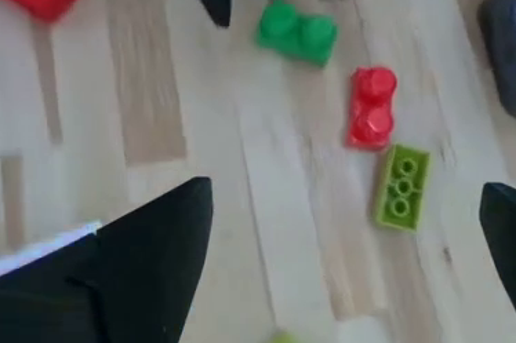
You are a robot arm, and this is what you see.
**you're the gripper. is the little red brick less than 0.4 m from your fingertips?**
Yep

